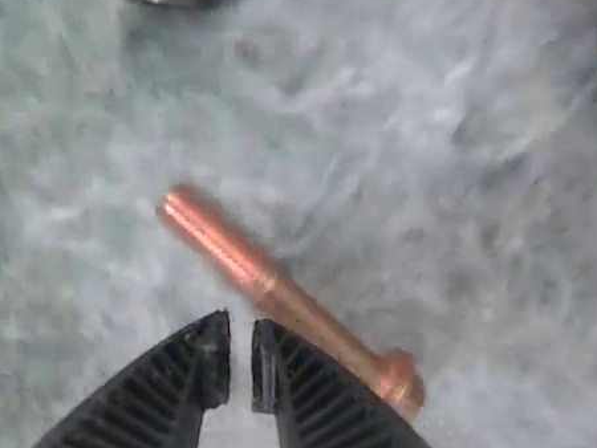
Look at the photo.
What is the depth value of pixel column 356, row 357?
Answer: 0.145 metres
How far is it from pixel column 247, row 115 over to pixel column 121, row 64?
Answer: 0.031 metres
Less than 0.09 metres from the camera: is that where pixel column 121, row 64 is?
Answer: no
